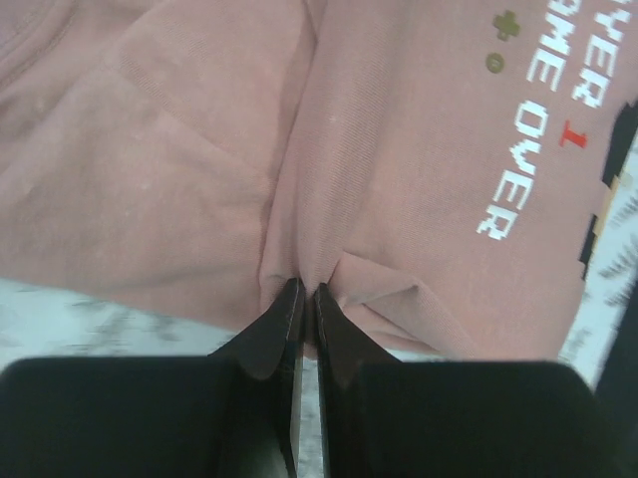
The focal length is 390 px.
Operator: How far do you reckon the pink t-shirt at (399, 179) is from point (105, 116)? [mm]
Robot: 109 millimetres
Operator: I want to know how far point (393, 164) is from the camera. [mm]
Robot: 156 millimetres
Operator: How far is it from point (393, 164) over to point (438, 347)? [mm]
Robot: 80 millimetres
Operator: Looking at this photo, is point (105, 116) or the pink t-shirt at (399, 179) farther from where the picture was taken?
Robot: the pink t-shirt at (399, 179)
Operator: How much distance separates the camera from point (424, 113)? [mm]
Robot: 160 millimetres
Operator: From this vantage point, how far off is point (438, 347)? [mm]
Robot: 167 millimetres
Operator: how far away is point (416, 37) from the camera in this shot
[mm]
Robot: 153 millimetres
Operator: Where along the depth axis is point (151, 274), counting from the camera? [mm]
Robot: 144 millimetres
